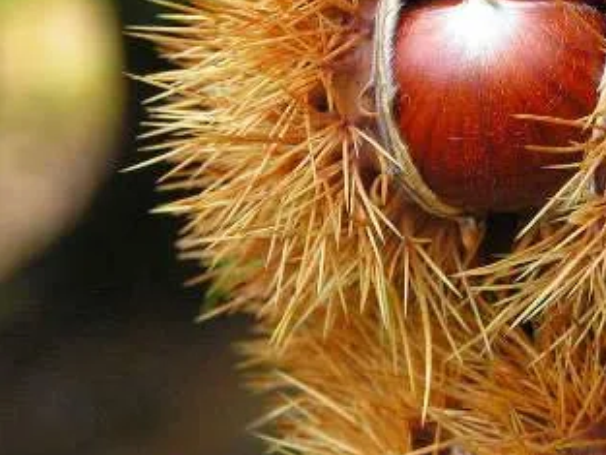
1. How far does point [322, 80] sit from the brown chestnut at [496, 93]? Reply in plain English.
The 3D distance between the brown chestnut at [496, 93] and point [322, 80] comes to 22 mm.
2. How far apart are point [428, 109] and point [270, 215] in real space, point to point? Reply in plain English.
The direct distance between point [428, 109] and point [270, 215] works out to 27 mm.
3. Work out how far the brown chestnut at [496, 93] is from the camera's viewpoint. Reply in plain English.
In this image, the depth of the brown chestnut at [496, 93] is roughly 272 mm.
